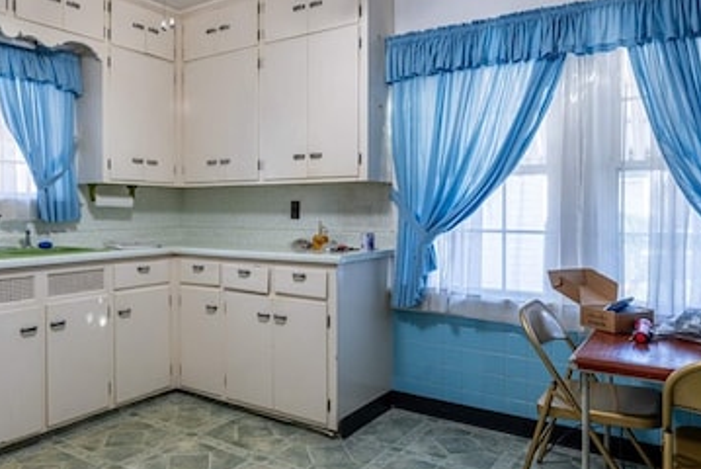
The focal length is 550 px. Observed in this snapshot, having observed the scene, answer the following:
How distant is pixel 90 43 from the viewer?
3.30 meters

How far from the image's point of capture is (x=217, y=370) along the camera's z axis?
3406 mm

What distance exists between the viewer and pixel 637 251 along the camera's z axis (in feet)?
9.20

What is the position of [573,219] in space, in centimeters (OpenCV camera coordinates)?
(111, -8, 293)

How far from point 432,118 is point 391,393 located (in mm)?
1713

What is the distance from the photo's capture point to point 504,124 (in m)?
3.05

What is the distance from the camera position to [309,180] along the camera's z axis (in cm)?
340

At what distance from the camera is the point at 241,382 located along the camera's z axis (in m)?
3.32

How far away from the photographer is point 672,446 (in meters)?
1.79

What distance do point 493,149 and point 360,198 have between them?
92cm

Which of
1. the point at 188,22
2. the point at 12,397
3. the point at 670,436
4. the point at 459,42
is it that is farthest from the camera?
the point at 188,22

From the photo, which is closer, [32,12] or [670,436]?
[670,436]

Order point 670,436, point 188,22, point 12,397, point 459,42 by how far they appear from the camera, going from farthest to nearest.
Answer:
point 188,22, point 459,42, point 12,397, point 670,436

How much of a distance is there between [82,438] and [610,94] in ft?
10.6

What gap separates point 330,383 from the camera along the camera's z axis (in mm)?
2993

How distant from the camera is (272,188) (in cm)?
396

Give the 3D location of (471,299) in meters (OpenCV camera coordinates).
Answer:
(0.67, 0.37, 3.22)

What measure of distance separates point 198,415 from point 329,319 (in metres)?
1.05

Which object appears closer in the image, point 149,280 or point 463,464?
point 463,464

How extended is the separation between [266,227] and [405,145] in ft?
4.11

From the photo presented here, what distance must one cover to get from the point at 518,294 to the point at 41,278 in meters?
2.57

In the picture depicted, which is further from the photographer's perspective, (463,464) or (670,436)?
(463,464)

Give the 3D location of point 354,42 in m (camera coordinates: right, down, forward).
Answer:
(0.01, -1.13, 3.22)
